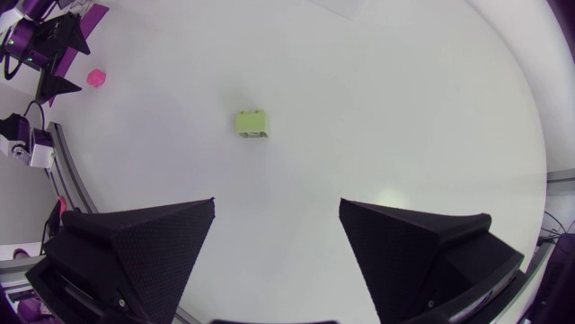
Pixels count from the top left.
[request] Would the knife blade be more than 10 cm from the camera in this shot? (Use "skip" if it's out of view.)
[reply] skip
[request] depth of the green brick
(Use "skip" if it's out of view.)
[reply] 19.7 cm.
